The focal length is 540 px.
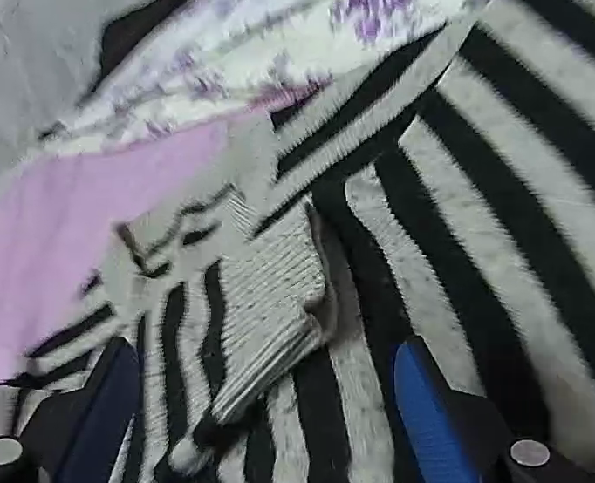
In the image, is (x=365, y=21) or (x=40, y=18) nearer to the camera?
(x=365, y=21)

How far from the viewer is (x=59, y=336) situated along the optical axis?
0.349 meters

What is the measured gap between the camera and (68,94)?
64.9cm

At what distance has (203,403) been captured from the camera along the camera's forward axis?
193 millimetres

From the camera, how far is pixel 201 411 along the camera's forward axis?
191 mm

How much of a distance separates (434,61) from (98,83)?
54.3cm

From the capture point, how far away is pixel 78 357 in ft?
1.038

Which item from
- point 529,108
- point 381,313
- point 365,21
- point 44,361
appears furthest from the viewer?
point 44,361

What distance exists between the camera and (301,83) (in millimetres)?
275

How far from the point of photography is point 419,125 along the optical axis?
19.0 cm

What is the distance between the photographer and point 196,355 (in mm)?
209

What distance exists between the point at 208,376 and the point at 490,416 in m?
0.131

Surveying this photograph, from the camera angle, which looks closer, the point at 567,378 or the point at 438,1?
the point at 567,378

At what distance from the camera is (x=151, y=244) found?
0.318m

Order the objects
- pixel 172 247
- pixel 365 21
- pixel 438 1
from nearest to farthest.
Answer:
1. pixel 438 1
2. pixel 365 21
3. pixel 172 247

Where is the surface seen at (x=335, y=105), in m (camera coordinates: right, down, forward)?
(0.018, -0.063, 0.243)

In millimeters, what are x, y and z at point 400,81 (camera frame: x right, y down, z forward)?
(44, -67, 217)

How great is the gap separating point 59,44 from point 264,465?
0.595 m

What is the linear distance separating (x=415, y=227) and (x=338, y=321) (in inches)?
1.58

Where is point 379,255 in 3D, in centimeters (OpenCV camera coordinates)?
(2.8, 0.5, 18.2)

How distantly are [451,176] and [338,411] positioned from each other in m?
0.084

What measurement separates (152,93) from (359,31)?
22.9 centimetres

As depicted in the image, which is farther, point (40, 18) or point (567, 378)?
point (40, 18)
